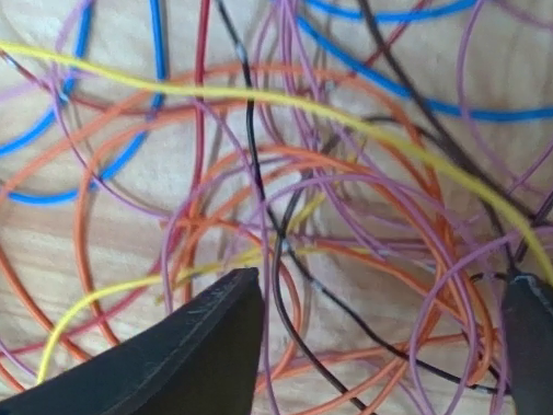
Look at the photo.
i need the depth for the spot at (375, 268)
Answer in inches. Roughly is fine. Depth: 7 in.
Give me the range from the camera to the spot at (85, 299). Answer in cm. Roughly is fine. Estimated at 20 cm.
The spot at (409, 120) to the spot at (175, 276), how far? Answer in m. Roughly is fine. I'd say 0.08 m.
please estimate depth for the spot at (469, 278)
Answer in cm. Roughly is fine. It's roughly 16 cm from the lens.
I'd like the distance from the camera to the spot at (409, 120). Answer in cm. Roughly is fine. The depth is 16 cm.
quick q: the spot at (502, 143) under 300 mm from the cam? yes
